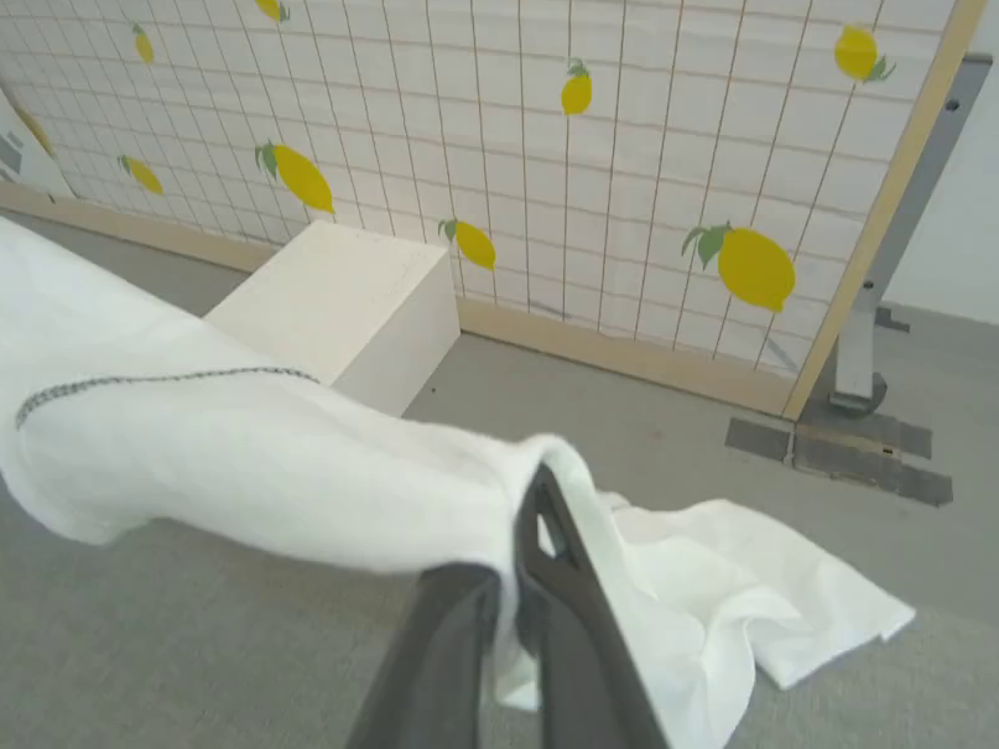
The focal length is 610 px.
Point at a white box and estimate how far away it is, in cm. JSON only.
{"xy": [338, 300], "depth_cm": 75.9}
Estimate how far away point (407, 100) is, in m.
0.680
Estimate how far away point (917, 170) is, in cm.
63.8
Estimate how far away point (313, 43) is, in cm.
67.9
